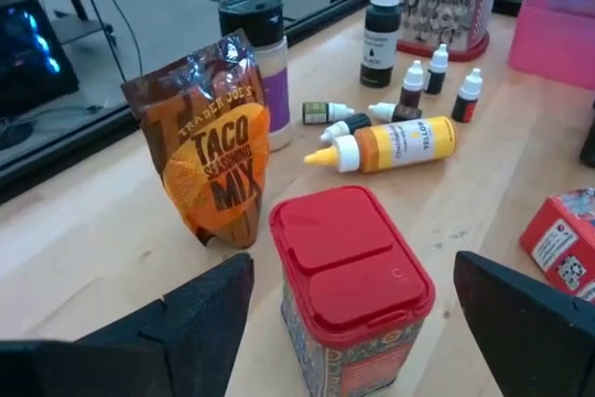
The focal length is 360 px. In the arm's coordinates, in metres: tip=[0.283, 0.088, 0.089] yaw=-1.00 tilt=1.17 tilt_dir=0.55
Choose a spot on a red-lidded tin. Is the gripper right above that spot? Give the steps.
Red-lidded tin: pixel (357, 286)
Where the gripper would land: (347, 283)
Offset right in the picture ≈ 0.003 m
Offset up in the picture ≈ -0.001 m
Picture right, in the arm's axes = (cos(yaw), sin(yaw)) = (cos(-1.00), sin(-1.00)) = (0.540, -0.841)
Picture up, in the arm's axes = (-sin(yaw), cos(yaw)) = (0.841, 0.540)
Move = offset right × picture right + offset up × picture up = 0.003 × (0.540, -0.841) + (-0.001) × (0.841, 0.540) = (0.001, -0.003) m
New position = tip + move = (0.283, 0.088) + (0.001, -0.003) = (0.284, 0.085) m
Distance to move = √(0.001² + (-0.003)²) = 0.003 m
Lined up (within 0.02 m)? 0.003 < 0.02, so yes
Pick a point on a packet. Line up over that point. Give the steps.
Packet: pixel (196, 100)
Where the gripper would land: (347, 283)
Offset right in the picture ≈ -0.067 m
Offset up in the picture ≈ 0.083 m
Picture right, in the arm's axes = (cos(yaw), sin(yaw)) = (cos(-1.00), sin(-1.00)) = (0.540, -0.841)
Picture up, in the arm's axes = (-sin(yaw), cos(yaw)) = (0.841, 0.540)
Move = offset right × picture right + offset up × picture up = -0.067 × (0.540, -0.841) + 0.083 × (0.841, 0.540) = (0.034, 0.101) m
New position = tip + move = (0.283, 0.088) + (0.034, 0.101) = (0.317, 0.189) m
Distance to move = √(0.034² + 0.101²) = 0.107 m
Lined up to begin with (within 0.02 m)? 0.107 ≥ 0.02, so no
